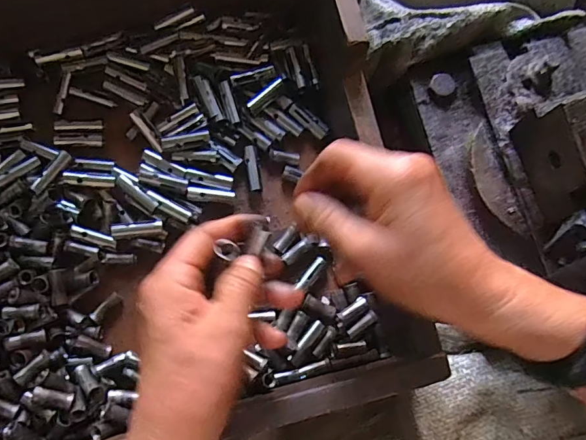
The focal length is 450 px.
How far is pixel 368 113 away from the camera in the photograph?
0.331 m

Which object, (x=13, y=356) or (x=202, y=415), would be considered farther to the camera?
(x=13, y=356)

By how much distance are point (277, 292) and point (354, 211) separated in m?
0.067

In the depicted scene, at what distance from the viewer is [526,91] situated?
342 millimetres

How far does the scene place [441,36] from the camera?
1.172 feet

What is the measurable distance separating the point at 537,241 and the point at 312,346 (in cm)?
17.4

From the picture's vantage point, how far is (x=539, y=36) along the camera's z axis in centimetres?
36.4

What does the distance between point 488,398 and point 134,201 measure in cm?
29.8

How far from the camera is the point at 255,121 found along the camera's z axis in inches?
14.28

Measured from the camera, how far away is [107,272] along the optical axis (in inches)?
12.78

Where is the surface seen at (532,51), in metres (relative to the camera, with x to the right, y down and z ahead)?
(0.177, -0.125, 0.355)

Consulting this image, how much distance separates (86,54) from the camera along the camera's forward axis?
35.2cm

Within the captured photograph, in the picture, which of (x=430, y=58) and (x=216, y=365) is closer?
(x=216, y=365)

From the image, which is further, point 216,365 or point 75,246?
point 75,246

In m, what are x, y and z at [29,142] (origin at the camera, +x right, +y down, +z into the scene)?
(-0.202, -0.060, 0.330)

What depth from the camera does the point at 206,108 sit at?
0.348 metres

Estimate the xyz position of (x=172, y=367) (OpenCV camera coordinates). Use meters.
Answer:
(-0.056, 0.069, 0.204)

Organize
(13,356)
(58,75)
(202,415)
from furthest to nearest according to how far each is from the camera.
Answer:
(58,75) → (13,356) → (202,415)

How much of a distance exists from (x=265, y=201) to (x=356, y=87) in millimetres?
108

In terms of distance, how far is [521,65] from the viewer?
34.7 cm

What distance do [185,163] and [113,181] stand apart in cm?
5.6

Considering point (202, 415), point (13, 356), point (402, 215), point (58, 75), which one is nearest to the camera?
point (202, 415)

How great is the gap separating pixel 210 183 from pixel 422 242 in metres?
0.180
